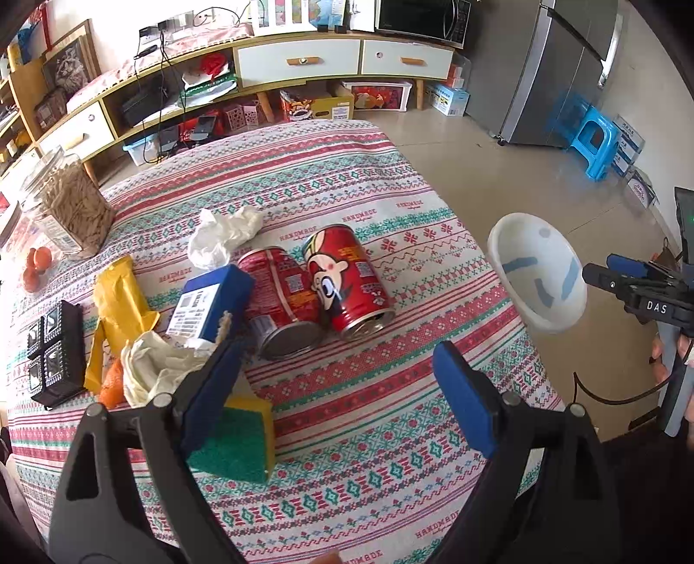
> Who's closer to the camera, the patterned tablecloth near (369, 412) or pixel (221, 207)?
The patterned tablecloth near (369, 412)
> Find a blue box and give the pixel.
(217, 304)
> what depth is pixel (388, 362) at
Give it in centimetres. No need to be exact. Write numbers in words.
Twenty-one centimetres
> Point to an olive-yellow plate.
Not visible
> For this photo, is the green-yellow sponge near (239, 443) or pixel (487, 77) closer to the camera?
The green-yellow sponge near (239, 443)
> Where in the image can you see a yellow wrapper?
(117, 304)
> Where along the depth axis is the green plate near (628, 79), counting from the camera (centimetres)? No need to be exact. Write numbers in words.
Not visible
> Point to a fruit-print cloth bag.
Fruit-print cloth bag not found
